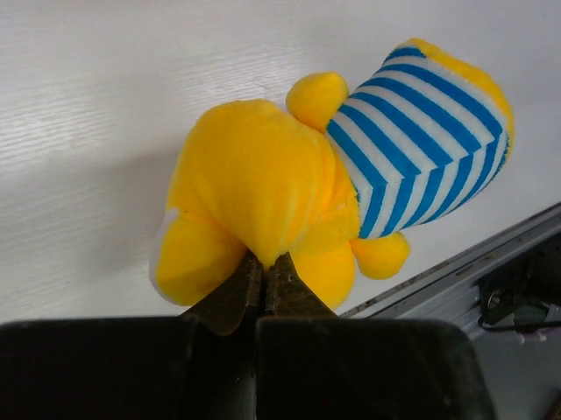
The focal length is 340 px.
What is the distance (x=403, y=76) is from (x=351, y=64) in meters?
0.172

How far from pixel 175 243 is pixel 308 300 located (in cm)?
6.4

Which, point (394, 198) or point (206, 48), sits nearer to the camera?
point (394, 198)

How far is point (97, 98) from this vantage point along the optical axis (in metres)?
0.226

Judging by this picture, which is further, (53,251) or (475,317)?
(475,317)

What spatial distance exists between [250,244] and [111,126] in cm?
16.9

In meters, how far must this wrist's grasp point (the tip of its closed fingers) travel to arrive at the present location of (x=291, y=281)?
0.050

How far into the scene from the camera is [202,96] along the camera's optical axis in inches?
10.02

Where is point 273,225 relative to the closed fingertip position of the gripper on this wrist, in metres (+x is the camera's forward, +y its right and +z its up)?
(-0.028, 0.002, 0.013)

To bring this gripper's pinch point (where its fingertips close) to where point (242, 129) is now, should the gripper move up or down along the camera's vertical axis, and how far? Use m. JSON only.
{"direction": "up", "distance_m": 0.049}

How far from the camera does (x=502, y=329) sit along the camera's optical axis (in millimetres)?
472

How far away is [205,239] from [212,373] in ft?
0.268

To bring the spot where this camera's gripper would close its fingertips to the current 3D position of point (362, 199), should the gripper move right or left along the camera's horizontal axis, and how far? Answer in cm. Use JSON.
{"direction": "right", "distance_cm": 3.8}

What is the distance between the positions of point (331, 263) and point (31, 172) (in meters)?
0.200

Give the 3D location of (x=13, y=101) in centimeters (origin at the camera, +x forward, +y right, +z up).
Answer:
(20.8, -16.5, 6.9)

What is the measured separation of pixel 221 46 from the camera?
254mm

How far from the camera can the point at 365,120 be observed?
144mm

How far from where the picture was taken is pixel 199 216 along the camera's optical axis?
0.427 ft

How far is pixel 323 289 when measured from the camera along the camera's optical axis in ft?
0.513

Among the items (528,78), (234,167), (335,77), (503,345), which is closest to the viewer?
(234,167)

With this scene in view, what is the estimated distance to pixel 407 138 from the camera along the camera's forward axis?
0.136m

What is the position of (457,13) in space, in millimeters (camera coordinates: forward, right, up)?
(344, 177, 205)

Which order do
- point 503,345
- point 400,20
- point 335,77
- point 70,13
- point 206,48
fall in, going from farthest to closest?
point 503,345, point 400,20, point 206,48, point 70,13, point 335,77

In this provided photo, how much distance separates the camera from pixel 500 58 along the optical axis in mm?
382

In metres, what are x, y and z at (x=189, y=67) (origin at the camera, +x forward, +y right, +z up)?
(0.248, -0.068, 0.107)

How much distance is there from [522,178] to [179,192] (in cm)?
46.3

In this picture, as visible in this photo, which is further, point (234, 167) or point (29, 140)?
point (29, 140)
